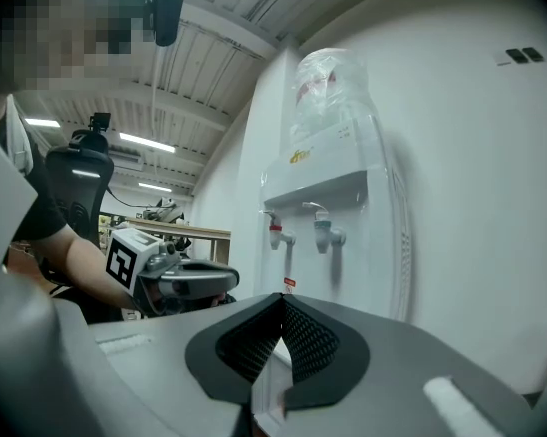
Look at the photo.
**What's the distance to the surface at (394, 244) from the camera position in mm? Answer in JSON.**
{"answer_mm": 146}

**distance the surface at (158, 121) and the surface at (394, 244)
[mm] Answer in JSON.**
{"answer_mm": 4108}

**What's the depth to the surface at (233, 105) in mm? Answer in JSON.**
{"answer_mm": 2295}

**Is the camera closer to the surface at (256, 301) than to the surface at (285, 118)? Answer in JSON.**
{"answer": true}

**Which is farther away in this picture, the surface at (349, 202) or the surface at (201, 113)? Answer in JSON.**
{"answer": "surface at (201, 113)"}

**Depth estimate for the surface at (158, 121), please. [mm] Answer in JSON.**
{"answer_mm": 2514}

